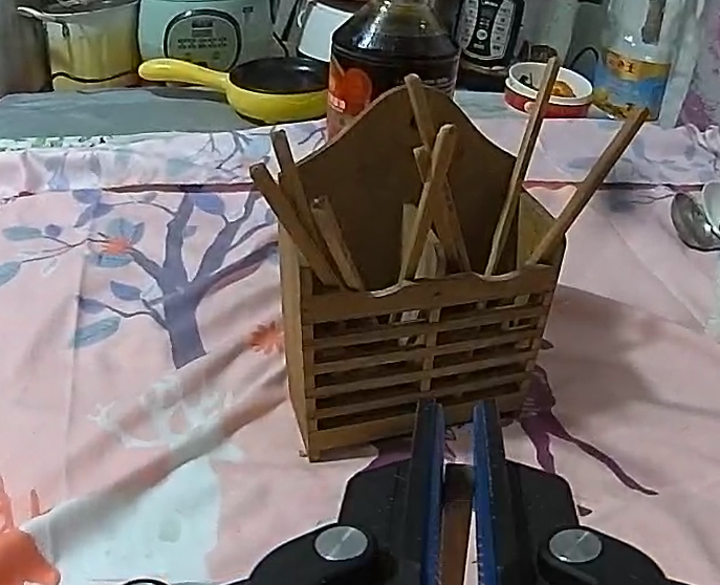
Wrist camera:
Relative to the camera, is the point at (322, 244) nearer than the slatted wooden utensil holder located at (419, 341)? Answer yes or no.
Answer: yes
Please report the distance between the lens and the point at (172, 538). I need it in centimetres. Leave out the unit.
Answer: 32.0
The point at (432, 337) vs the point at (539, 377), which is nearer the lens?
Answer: point at (432, 337)
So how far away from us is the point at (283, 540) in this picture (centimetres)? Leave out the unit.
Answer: 32.2
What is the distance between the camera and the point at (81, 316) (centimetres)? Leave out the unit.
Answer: 45.6
